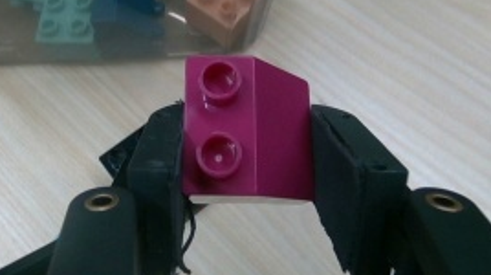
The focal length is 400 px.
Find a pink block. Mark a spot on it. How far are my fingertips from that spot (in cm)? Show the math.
Where the fingertips would meet: pixel (247, 132), depth ≈ 11.2 cm
Pink block: pixel (246, 101), depth ≈ 9.0 cm
Forward = object depth - fingertip depth = 9.0 - 11.2 = -2.2 cm
Right of the fingertips ≈ -0.2 cm
Down from the fingertips ≈ -0.8 cm
Distance = √(forward² + right² + down²) = √((-2.2)² + (-0.2)² + (-0.8)²) = 2.3 cm
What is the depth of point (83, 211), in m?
0.07
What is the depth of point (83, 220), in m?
0.06
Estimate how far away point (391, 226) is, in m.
0.07
